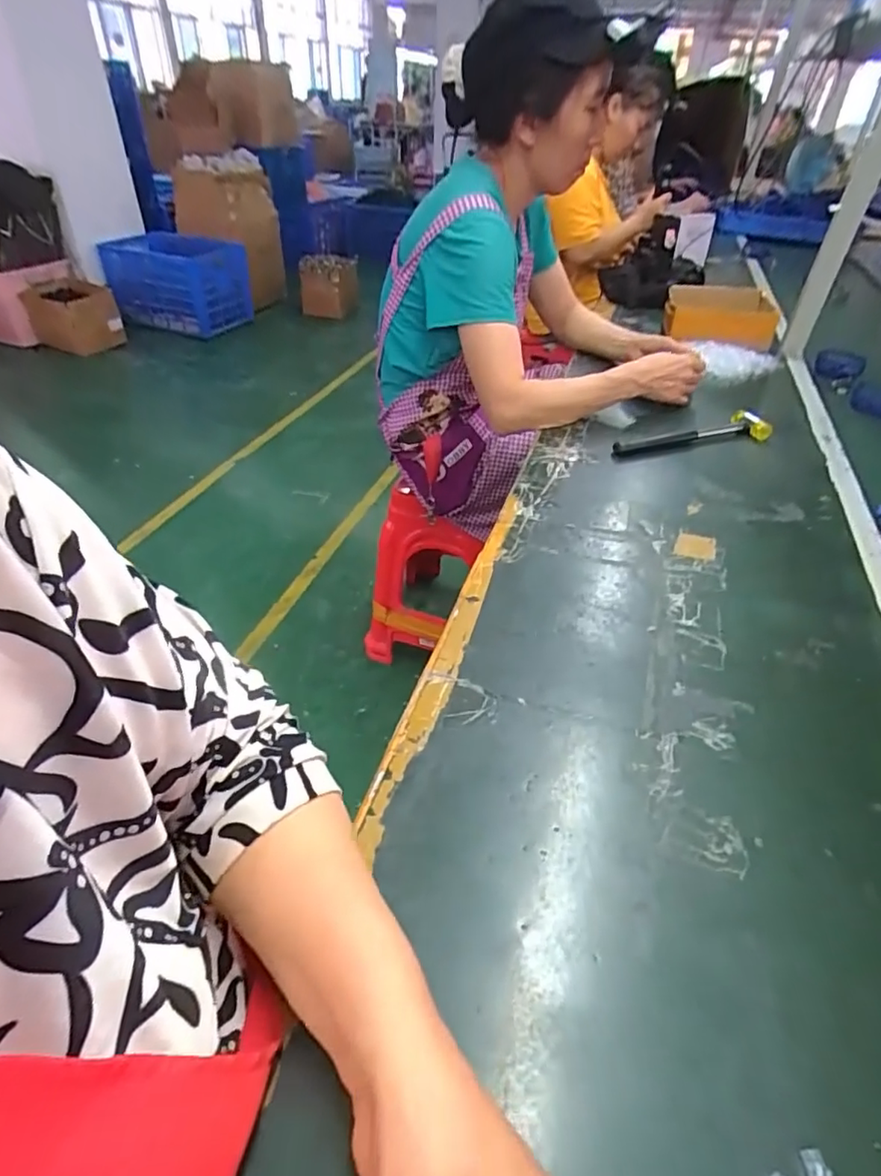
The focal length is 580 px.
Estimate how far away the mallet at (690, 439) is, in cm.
86.0
